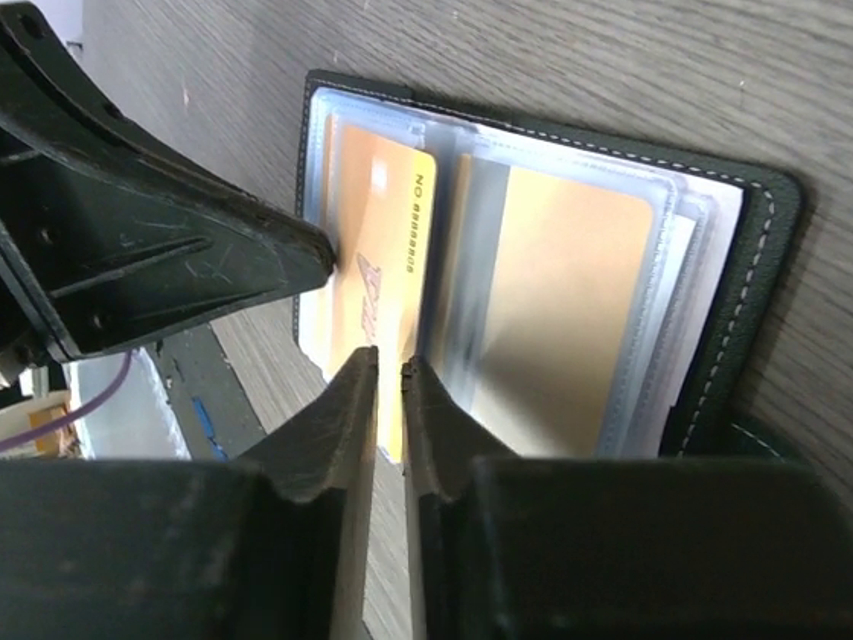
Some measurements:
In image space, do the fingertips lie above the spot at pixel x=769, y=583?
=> Yes.
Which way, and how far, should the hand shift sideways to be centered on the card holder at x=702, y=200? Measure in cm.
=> 5 cm right or so.
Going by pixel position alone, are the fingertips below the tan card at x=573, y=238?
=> Yes.
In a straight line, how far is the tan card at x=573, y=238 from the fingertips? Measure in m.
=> Around 0.06 m, I'd say.
